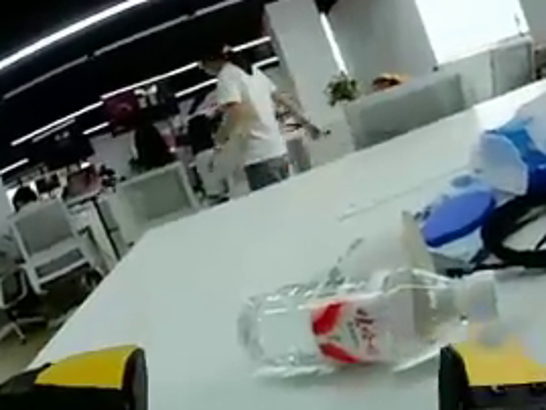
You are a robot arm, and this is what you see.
<question>Which of these two is further from the camera: the surface at (512,388), the surface at (437,49)?
A: the surface at (512,388) B: the surface at (437,49)</question>
<answer>B: the surface at (437,49)</answer>
<question>Nearer to camera: the surface at (240,35), or the surface at (163,301)?
A: the surface at (163,301) B: the surface at (240,35)</question>
<answer>A: the surface at (163,301)</answer>
<question>distance from camera to the surface at (84,364)?
A: 9.7 centimetres B: 5.0 centimetres C: 19.0 centimetres D: 2.6 centimetres</question>
<answer>A: 9.7 centimetres</answer>
<question>Depth reading at the surface at (512,183)?
A: 20.6 centimetres B: 38.7 centimetres</question>
<answer>B: 38.7 centimetres</answer>
<question>For the log: distance between the surface at (512,388) and the surface at (35,216)?
A: 618.3 centimetres B: 293.1 centimetres</question>
<answer>B: 293.1 centimetres</answer>
